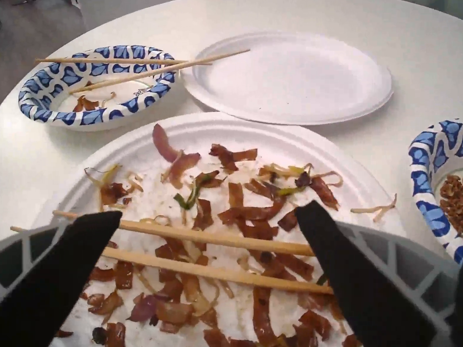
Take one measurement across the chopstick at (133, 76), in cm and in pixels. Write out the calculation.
True span ≈ 26.2 cm
Edges: (69, 92), (249, 49)
Apparent span = √((249 - 69)² + (92 - 49)²) = 185 px
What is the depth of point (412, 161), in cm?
19.2
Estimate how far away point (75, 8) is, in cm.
360.7
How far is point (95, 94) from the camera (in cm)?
37.3
